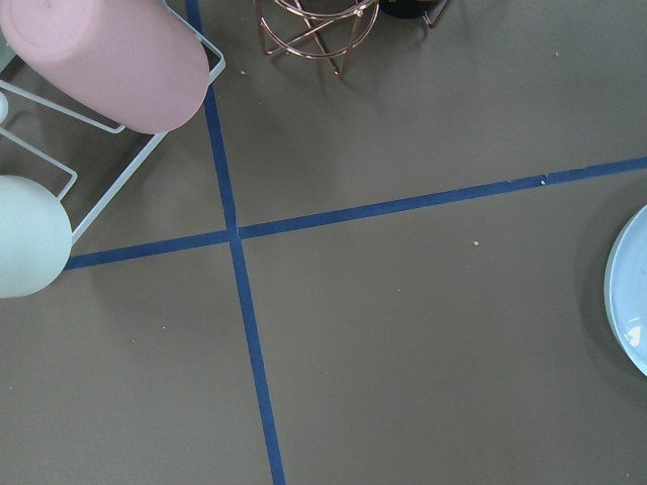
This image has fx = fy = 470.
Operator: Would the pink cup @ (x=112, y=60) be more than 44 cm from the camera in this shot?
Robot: No.
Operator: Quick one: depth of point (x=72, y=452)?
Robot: 37.1 cm.
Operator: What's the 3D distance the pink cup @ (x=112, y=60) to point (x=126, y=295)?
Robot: 19.7 cm.
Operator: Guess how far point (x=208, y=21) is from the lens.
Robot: 37.5 cm.
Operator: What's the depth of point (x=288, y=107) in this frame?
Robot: 38.1 cm.
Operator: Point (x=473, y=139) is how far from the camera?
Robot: 39.4 cm.
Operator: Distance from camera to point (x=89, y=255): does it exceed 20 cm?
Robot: Yes.
